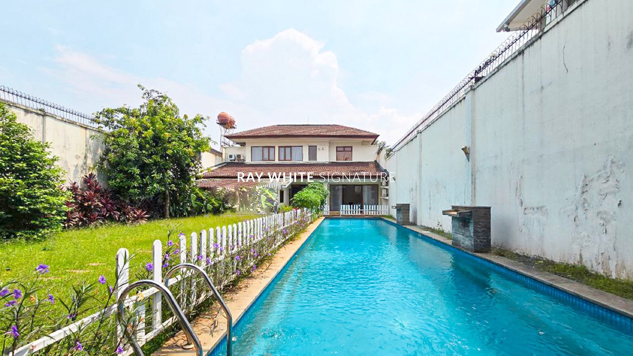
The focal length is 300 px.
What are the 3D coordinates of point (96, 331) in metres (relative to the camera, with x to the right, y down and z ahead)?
(-1.45, 1.01, 1.98)

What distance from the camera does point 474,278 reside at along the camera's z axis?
20.1 ft

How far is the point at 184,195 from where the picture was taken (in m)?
16.2

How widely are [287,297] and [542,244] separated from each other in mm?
5505

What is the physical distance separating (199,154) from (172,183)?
2.16m

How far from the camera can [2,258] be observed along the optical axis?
564cm

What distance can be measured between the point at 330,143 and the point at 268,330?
74.9ft

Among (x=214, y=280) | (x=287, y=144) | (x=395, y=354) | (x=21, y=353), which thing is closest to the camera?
(x=21, y=353)

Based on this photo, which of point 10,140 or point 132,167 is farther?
point 132,167

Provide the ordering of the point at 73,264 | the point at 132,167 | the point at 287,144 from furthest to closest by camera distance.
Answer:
the point at 287,144 > the point at 132,167 > the point at 73,264

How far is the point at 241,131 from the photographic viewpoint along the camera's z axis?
2930 centimetres

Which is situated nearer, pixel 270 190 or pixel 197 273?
pixel 197 273

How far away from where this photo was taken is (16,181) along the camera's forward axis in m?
7.38

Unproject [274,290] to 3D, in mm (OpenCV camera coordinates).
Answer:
(-743, 2006, 5352)

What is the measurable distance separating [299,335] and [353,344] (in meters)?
0.67

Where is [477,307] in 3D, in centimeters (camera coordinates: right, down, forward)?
(247, 199, 461)

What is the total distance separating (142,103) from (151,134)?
8.05 ft

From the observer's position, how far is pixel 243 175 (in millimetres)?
22172

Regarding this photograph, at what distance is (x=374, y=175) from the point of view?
2202cm

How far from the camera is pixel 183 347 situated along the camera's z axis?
2842mm

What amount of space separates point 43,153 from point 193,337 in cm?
904

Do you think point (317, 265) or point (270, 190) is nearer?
point (317, 265)

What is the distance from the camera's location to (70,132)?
449 inches
